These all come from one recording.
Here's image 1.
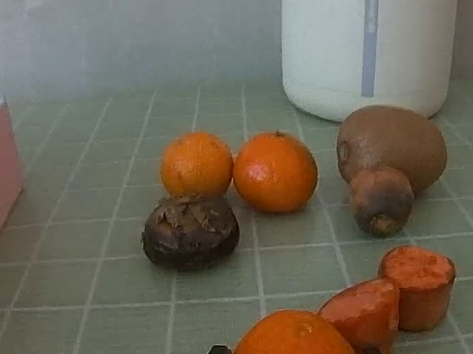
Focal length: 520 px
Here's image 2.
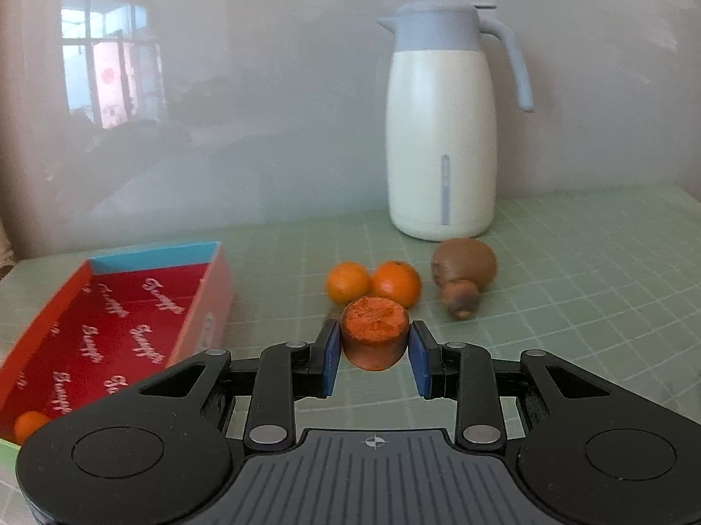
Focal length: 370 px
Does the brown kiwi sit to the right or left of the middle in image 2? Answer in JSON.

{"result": "right"}

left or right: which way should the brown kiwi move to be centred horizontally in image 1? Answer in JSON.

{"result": "left"}

